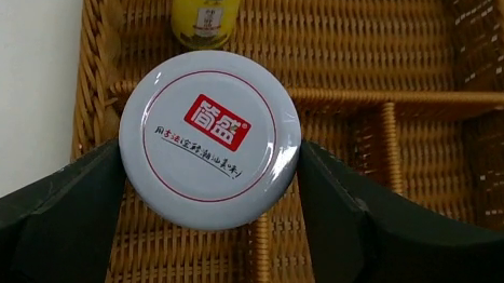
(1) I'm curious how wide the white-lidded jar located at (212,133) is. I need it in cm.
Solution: The true width of the white-lidded jar located at (212,133) is 6.2 cm.
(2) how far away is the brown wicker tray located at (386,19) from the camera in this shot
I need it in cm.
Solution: In this image, the depth of the brown wicker tray located at (386,19) is roughly 33.3 cm.
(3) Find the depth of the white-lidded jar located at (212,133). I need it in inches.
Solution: The white-lidded jar located at (212,133) is at a depth of 5.7 in.
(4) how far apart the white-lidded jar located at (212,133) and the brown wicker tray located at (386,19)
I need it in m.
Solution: The segment joining the white-lidded jar located at (212,133) and the brown wicker tray located at (386,19) has a length of 0.244 m.
